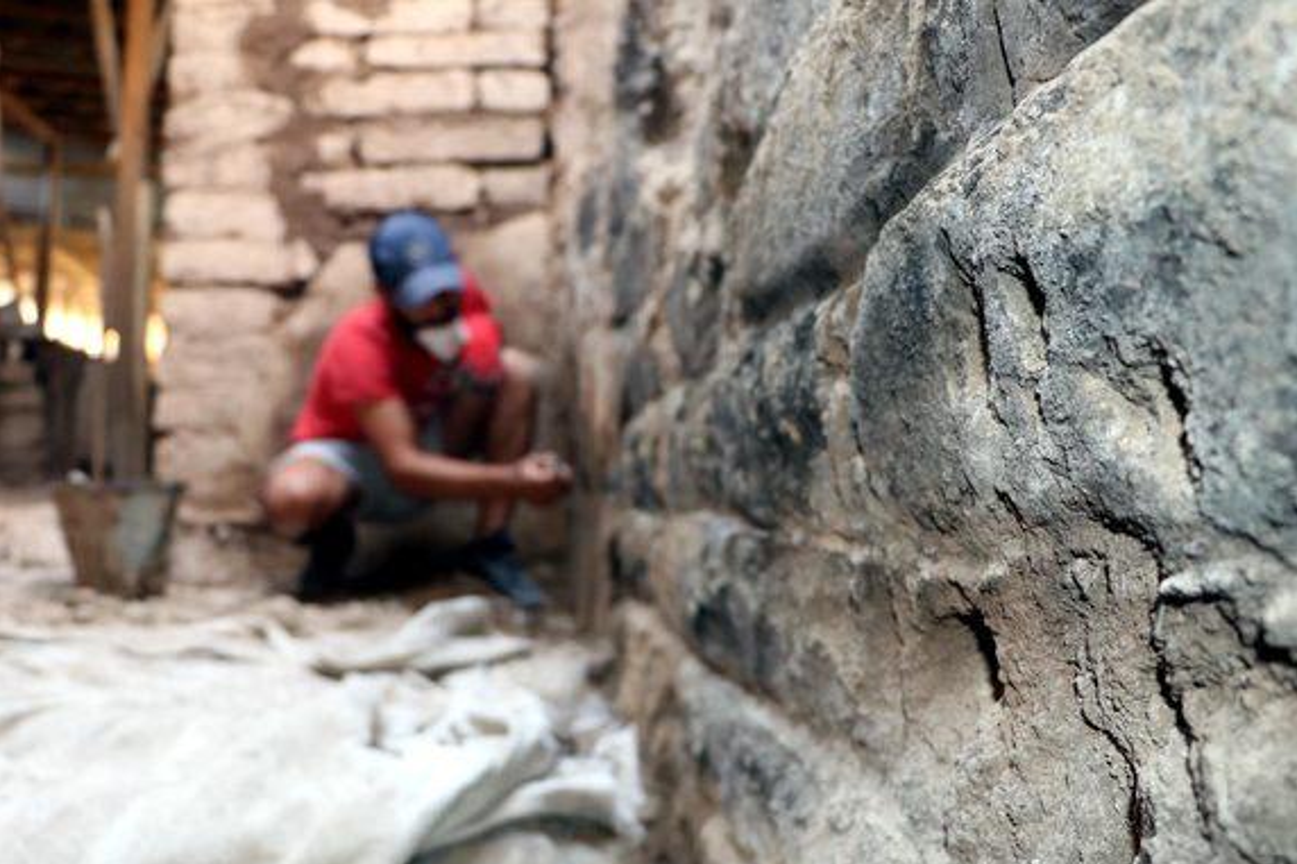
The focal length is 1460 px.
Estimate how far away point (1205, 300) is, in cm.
130.3
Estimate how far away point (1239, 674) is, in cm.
129.8
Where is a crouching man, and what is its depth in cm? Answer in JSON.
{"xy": [413, 418], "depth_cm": 342.2}
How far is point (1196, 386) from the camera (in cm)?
131.2
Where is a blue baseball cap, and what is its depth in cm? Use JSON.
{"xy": [413, 259], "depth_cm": 323.8}
